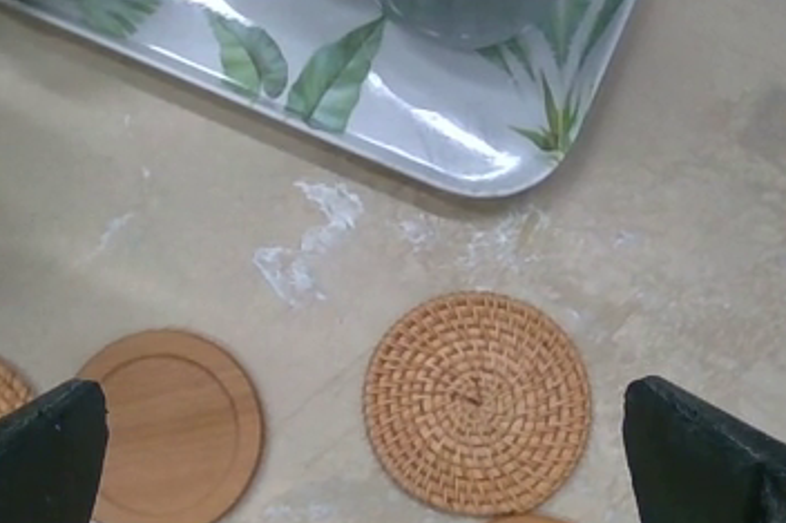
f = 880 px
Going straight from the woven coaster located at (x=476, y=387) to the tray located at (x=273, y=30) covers 19.0 cm.
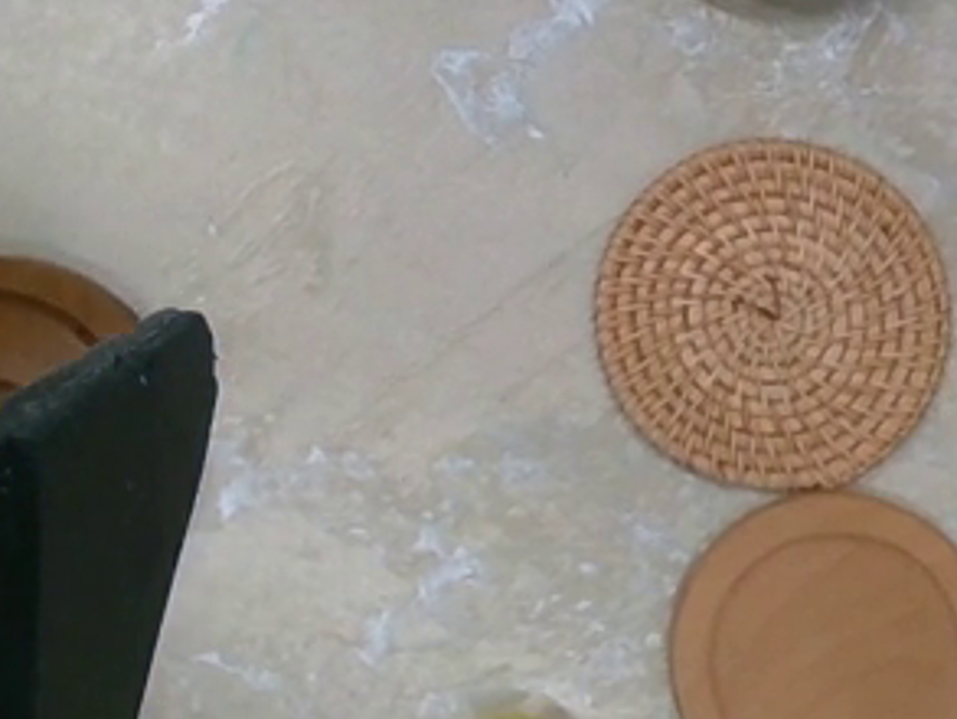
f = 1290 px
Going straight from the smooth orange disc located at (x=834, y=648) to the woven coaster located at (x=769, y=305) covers 9.6 cm.
